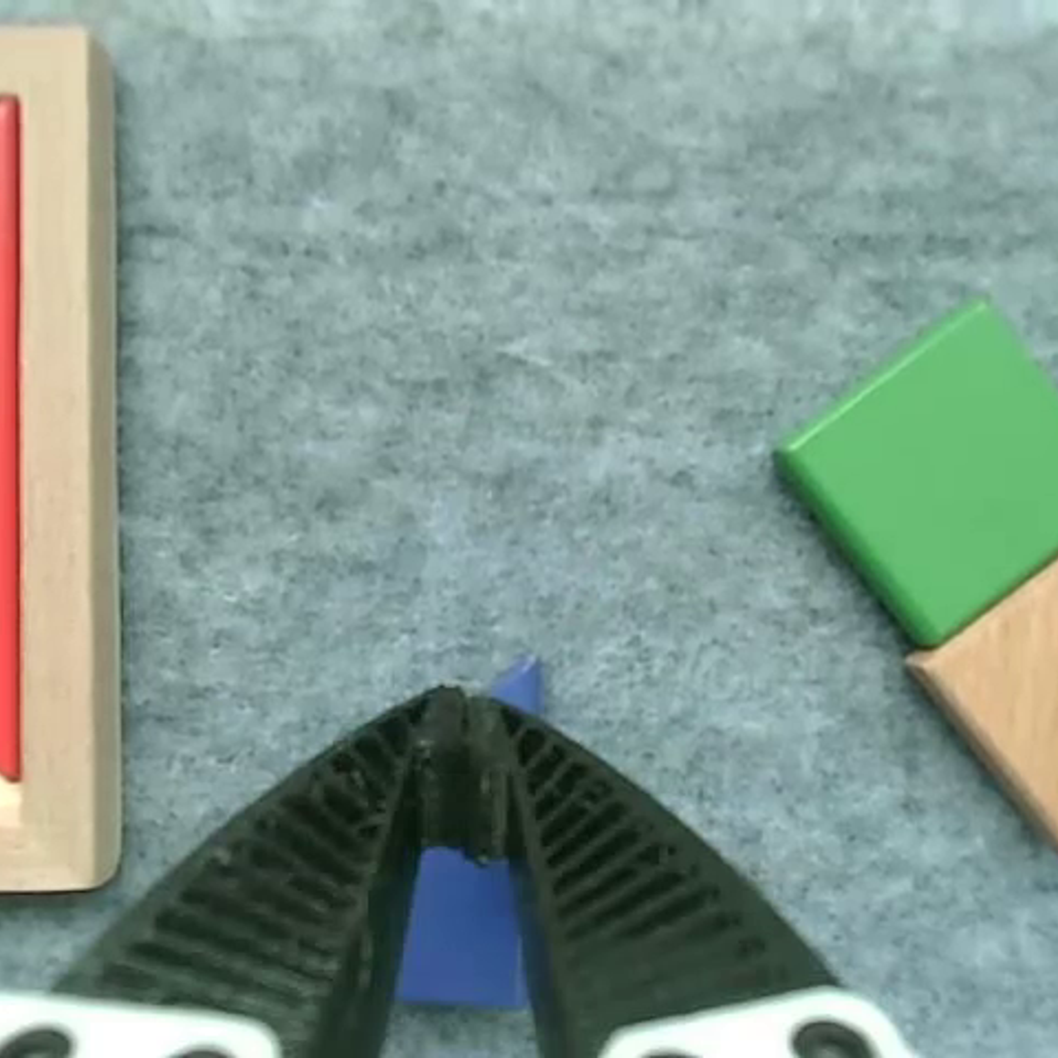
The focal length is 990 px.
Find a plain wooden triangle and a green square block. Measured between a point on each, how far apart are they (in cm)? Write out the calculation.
Plain wooden triangle: at (1017, 677), depth ≈ 13.5 cm
Green square block: at (953, 474), depth ≈ 13.5 cm
Offset in the image plane ≈ 2.9 cm
Depth offset = 13.5 - 13.5 = 0.0 cm
Distance = √(offset in the image plane² + depth offset²) = √(2.9² + 0.0²) = 2.9 cm
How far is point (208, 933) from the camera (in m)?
0.085
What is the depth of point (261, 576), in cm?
14.5
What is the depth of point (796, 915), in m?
0.143
